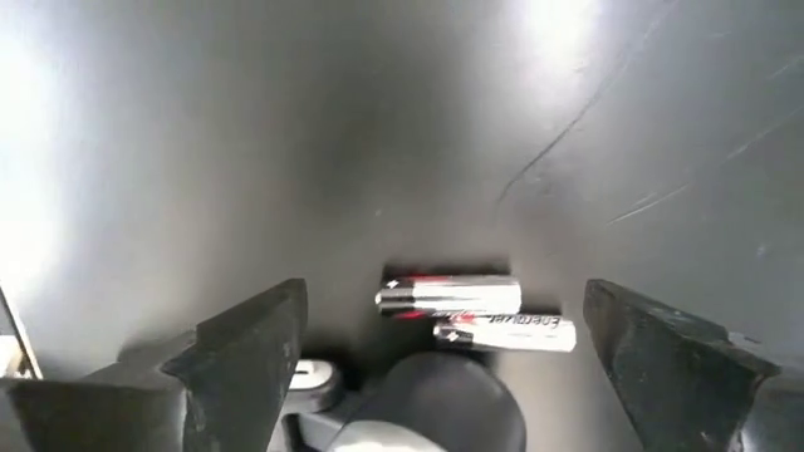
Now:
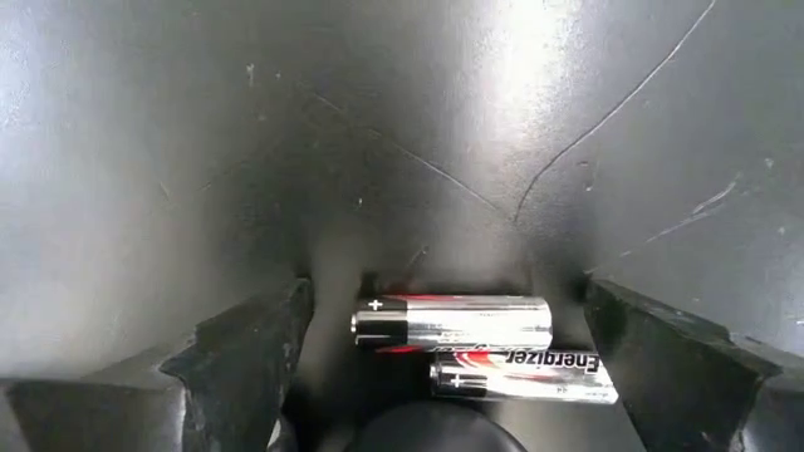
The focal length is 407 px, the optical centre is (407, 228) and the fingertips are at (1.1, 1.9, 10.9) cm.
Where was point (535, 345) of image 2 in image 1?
[508, 310]
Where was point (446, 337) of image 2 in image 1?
[443, 305]
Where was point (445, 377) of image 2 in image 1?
[444, 334]
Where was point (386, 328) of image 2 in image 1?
[400, 300]
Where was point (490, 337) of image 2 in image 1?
[475, 305]
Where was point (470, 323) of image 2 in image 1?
[460, 296]
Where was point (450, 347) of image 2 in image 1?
[446, 312]
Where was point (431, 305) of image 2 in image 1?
[432, 284]
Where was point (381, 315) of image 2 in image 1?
[396, 292]
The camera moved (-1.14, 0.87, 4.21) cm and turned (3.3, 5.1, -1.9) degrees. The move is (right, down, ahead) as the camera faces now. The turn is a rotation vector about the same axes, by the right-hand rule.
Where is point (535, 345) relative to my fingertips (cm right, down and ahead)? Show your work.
In image 1: (508, 310)
Lens distortion: small
Corrected for the turn = (508, 310) rotated by (-3.3, -5.1, 1.9) degrees = (468, 336)
Shift in x = 468 - 535 = -67 px
Pixels from centre = 468 - 407 = 61 px
Depth = (focal length * move right - pixels from centre * move ahead) / shift = (407 * (-1.14) - 61 * 4.21) / (-67) = (-463.98 - 256.81) / (-67) = -720.79 / (-67) = 10.8 cm
Right of the camera = (x - centre x) * depth / focal length = (535 - 407) * 10.8 / 407 = 3.4 cm
Down from the camera = (y - centre y) * depth / focal length = (345 - 228) * 10.8 / 407 = 3.1 cm
Offset = (right, down, depth) - fingertips = (3.4, 3.1, 10.8) - (1.1, 1.9, 10.9) = (2.3, 1.2, -0.1) cm
If I closed now, would that point be between the fingertips? maybe
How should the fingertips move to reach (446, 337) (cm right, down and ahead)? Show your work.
In image 1: (443, 305)
Lens distortion: small
Corrected for the turn = (443, 305) rotated by (-3.3, -5.1, 1.9) degrees = (404, 330)
Shift in x = 404 - 446 = -42 px
Pixels from centre = 404 - 407 = -3 px
Depth = (focal length * move right - pixels from centre * move ahead) / shift = (407 * (-1.14) - (-3) * 4.21) / (-42) = (-463.98 - (-12.63)) / (-42) = -451.35 / (-42) = 10.7 cm
Right of the camera = (x - centre x) * depth / focal length = (446 - 407) * 10.7 / 407 = 1.0 cm
Down from the camera = (y - centre y) * depth / focal length = (337 - 228) * 10.7 / 407 = 2.9 cm
Offset = (right, down, depth) - fingertips = (1.0, 2.9, 10.7) - (1.1, 1.9, 10.9) = (-0.1, 1.0, -0.2) cm
If I closed now, would that point be between the fingertips? yes
